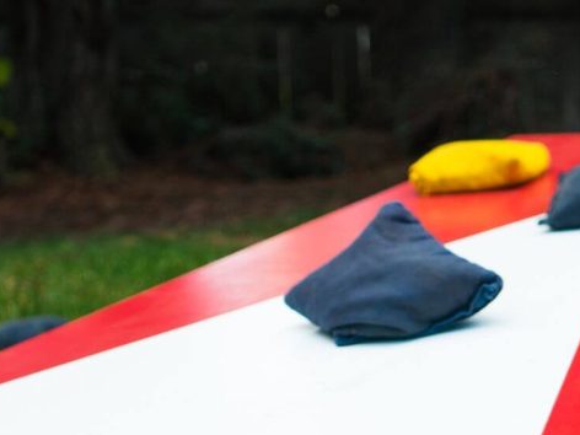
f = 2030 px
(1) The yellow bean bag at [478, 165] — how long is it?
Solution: Approximately 0.17 meters.
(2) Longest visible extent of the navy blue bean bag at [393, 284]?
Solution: Approximately 0.18 meters.
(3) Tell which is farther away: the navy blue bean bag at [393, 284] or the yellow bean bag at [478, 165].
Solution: The yellow bean bag.
